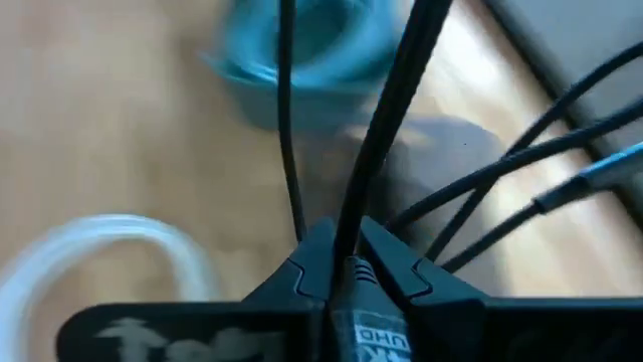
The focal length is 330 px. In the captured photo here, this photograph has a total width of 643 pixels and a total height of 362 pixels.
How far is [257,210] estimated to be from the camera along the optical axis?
0.260 meters

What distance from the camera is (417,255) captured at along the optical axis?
0.078 metres

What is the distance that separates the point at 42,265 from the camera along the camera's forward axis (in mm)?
222

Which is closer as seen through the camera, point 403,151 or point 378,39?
point 378,39

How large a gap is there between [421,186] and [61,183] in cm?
29.1

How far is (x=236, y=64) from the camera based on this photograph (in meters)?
0.267

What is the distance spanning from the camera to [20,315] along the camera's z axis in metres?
0.211

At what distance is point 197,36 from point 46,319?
0.263m

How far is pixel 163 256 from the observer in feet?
0.780

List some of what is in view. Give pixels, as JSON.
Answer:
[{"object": "black cable", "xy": [346, 236]}]

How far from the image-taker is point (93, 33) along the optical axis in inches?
12.03

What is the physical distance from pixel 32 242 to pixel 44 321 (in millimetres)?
56

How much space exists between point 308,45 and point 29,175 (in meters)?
0.261

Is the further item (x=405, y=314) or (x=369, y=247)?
(x=369, y=247)

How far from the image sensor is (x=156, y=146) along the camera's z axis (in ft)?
0.887

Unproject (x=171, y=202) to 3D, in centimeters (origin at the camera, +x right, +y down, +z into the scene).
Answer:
(-11.6, 1.8, 25.4)

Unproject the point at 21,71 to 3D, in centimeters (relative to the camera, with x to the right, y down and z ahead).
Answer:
(-25.9, -9.3, 28.1)

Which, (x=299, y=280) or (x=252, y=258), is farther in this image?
(x=252, y=258)
